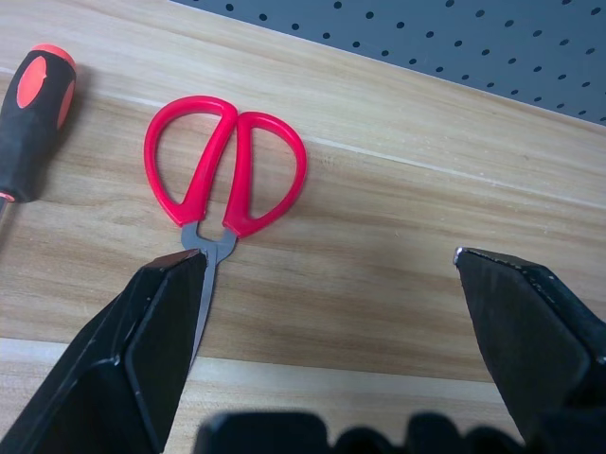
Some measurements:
which one closer to camera, the scissors at 227,170 or the spot at pixel 549,191? Reply in plain English.
Going with the scissors at 227,170.

From where this photo was taken, how far away is the spot at pixel 445,120 (cm)? Roughly is fine. Reply in plain English.
I'd say 28 centimetres.

closest to cam between the spot at pixel 358,268 and the spot at pixel 575,234? Reply in plain English.
The spot at pixel 358,268 is nearer.

Depth estimate for the spot at pixel 364,105, please. [cm] Roughly is fine. Reply in plain English.
It's about 26 centimetres away.

Estimate the distance from the camera to the spot at pixel 271,49. [cm] Roughly is fine. Reply in plain English.
26 centimetres or so.

How far is it from the scissors at 227,170 over to the spot at pixel 575,234 (cm)? Roughly is fine. Reply in plain English.
Just about 24 centimetres.

How far into the scene is the spot at pixel 17,359, counting from the camera (cm)? Roughly is fine. Reply in plain English.
Close to 15 centimetres.

